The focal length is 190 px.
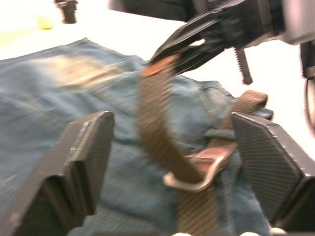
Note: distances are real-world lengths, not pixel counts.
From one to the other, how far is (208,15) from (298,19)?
0.068 metres

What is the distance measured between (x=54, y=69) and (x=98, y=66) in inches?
3.34

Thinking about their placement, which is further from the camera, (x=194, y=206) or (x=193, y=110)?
(x=193, y=110)

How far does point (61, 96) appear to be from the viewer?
0.304 meters

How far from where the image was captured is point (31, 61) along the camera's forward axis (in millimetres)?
399

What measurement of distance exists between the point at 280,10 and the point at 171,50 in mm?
85

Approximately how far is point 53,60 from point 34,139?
244mm

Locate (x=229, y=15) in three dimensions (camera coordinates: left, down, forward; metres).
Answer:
(-0.062, -0.084, 0.160)

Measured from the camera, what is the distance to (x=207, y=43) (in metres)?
0.177

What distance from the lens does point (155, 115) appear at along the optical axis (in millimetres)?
125

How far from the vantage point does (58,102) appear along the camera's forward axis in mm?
285

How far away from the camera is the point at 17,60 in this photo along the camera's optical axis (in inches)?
15.62

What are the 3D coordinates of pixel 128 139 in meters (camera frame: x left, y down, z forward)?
(0.035, 0.030, 0.244)

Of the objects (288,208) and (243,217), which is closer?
(288,208)

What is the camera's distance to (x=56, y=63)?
15.95 inches

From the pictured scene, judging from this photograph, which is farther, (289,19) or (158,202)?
(158,202)

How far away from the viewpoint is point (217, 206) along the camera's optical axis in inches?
6.96
